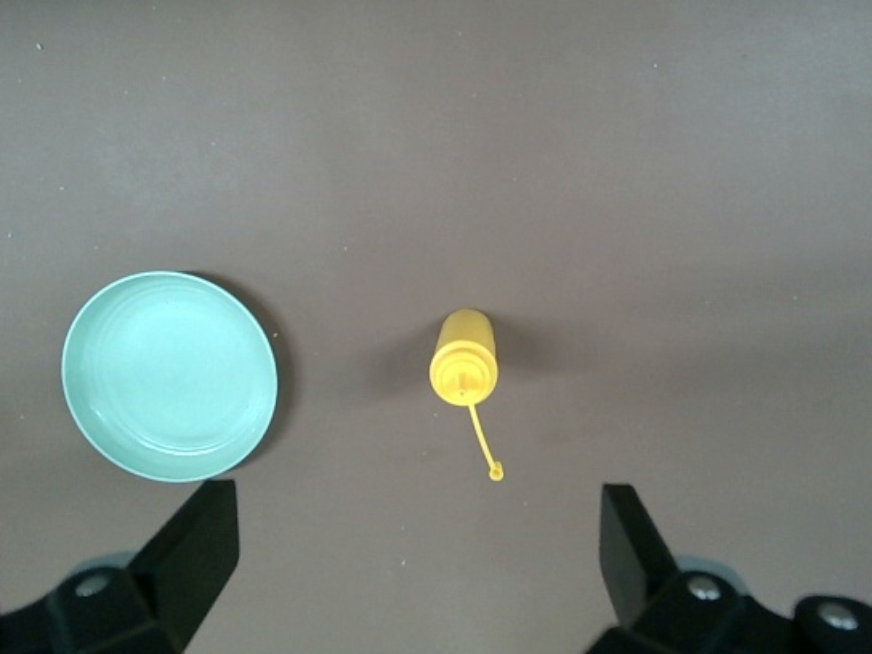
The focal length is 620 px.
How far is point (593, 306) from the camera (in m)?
0.57
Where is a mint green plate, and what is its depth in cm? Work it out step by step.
Position in the image: (167, 358)
Edges: (63, 376), (276, 376)
Size in the image = 276 − 63 = 213 px
Real size ≈ 19.6 cm
Distance = focal length × real size / size in the image = 620 × 19.6 / 213 = 57.1 cm
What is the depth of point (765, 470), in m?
0.58
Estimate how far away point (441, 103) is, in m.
0.55
